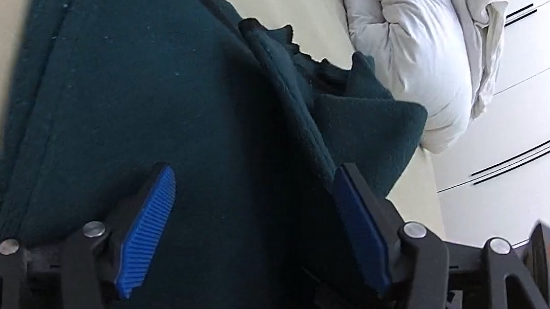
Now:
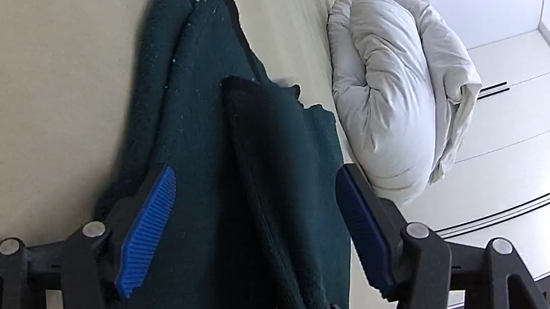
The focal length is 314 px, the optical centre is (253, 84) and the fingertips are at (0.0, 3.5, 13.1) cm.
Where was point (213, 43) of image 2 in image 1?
out of view
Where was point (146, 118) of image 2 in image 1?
[22, 76]
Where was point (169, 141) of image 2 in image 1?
[51, 99]
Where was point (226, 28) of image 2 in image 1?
out of view
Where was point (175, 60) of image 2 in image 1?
[68, 5]
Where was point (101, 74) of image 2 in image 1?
out of view
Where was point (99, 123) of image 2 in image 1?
out of view
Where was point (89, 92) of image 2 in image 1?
out of view
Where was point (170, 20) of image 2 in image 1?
out of view
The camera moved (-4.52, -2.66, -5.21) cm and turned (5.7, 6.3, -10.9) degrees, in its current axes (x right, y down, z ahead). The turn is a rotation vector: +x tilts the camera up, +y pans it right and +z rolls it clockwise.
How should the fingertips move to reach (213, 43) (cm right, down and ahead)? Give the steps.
Match in image 1: out of view, so can't triangulate
Estimated depth ≈ 20.5 cm
Right of the camera = (x − centre x) × depth ÷ focal length = (213 − 253) × 20.5 ÷ 314 = -2.6 cm
Down from the camera = (y − centre y) × depth ÷ focal length = (43 − 84) × 20.5 ÷ 314 = -2.7 cm
From the fingertips = (right, down, depth) − fingertips = (-2.6, -2.7, 20.5) − (0.0, 3.5, 13.1) = (-2.6, -6.2, 7.4) cm
Between the fingers? no
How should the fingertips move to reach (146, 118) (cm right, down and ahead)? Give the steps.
Match in image 1: (22, 76)
Lens distortion: too large to triangulate
Estimated depth ≈ 14.2 cm
Right of the camera ≈ -5.1 cm
Down from the camera ≈ 1.6 cm
From the fingertips = (right, down, depth) − fingertips = (-5.1, 1.6, 14.2) − (0.0, 3.5, 13.1) = (-5.1, -1.9, 1.1) cm
Between the fingers? no
